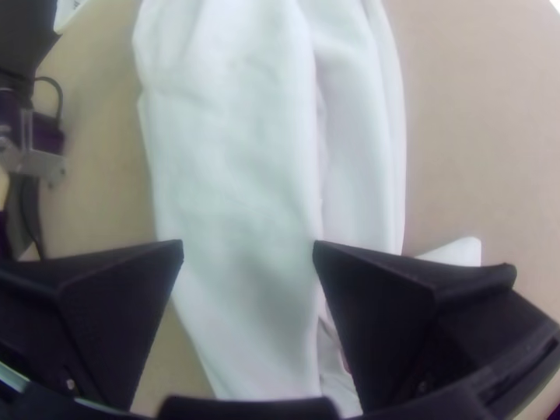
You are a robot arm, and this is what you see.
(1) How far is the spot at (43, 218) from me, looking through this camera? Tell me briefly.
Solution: Depth: 10.6 inches.
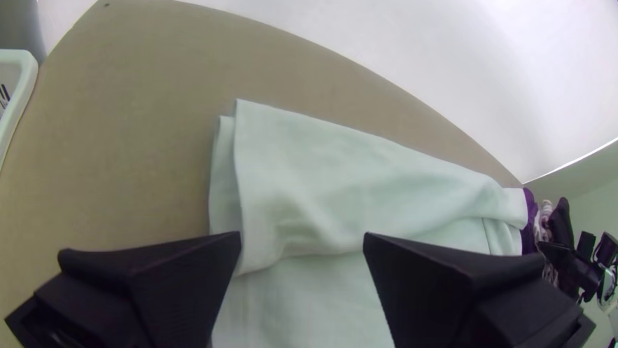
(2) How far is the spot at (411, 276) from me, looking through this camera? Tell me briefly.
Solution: Depth: 2.9 inches.
